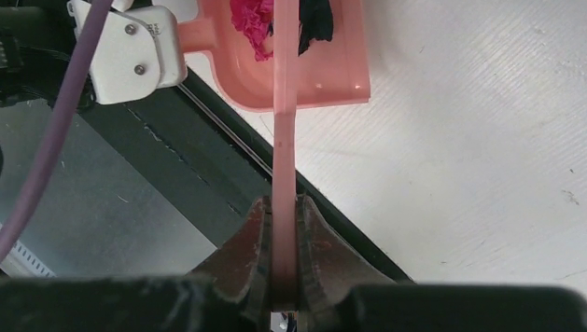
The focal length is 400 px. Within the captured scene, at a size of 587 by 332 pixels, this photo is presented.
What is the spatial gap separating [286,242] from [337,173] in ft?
0.914

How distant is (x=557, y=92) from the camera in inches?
11.93

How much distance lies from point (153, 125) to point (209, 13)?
7.17 inches

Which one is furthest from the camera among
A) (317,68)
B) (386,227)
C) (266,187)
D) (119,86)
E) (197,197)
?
(197,197)

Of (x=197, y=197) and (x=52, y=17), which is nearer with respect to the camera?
(x=52, y=17)

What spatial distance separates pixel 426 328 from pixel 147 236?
0.564 metres

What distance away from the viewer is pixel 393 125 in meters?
0.359

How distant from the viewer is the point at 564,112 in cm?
30.7

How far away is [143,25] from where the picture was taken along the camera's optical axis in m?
0.195

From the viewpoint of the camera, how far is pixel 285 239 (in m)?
0.128

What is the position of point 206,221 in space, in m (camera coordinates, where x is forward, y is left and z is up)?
(0.495, 0.107, -0.067)

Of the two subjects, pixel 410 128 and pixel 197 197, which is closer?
pixel 410 128

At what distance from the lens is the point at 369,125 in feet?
1.205

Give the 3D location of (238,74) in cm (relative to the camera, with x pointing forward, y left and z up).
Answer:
(35.4, 4.9, 8.2)

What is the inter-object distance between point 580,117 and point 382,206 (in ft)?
0.584

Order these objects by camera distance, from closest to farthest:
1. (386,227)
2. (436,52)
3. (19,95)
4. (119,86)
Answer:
(119,86), (19,95), (436,52), (386,227)

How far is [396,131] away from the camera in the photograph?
36.1 cm

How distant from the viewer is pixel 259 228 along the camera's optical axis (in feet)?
0.358

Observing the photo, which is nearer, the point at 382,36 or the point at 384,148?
the point at 382,36

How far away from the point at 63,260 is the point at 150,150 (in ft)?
1.055

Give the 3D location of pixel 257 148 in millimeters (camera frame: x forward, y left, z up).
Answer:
(429, 39, 20)

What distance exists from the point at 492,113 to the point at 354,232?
0.593 ft

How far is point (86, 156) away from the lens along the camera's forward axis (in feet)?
1.720
